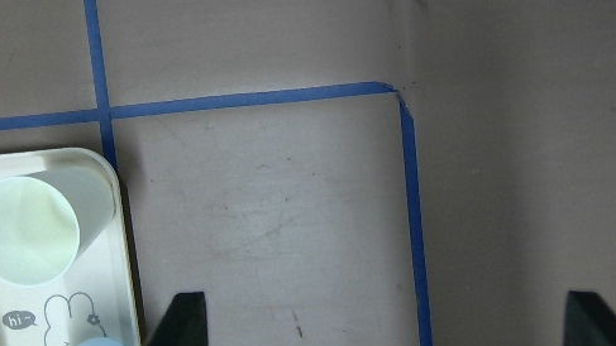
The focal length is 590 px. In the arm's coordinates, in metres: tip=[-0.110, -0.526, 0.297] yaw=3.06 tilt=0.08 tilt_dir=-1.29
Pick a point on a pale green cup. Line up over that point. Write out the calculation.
Pale green cup: pixel (25, 229)
Where the gripper would land: (376, 150)
Gap right in the image ≈ -0.277 m
Gap up in the image ≈ -0.058 m
Image right, in the arm's axes = (cos(yaw), sin(yaw)) = (cos(3.06), sin(3.06)) = (-0.997, 0.082)
Image up, in the arm's axes = (-sin(yaw), cos(yaw)) = (-0.082, -0.997)
Move = gap right × image right + gap up × image up = -0.277 × (-0.997, 0.082) + (-0.058) × (-0.082, -0.997) = (0.281, 0.035) m
Goal = tip + move = (-0.110, -0.526) + (0.281, 0.035) = (0.171, -0.491) m
Distance to move = √(0.281² + 0.035²) = 0.283 m
Lined up to begin with (within 0.02 m)? 0.283 ≥ 0.02, so no
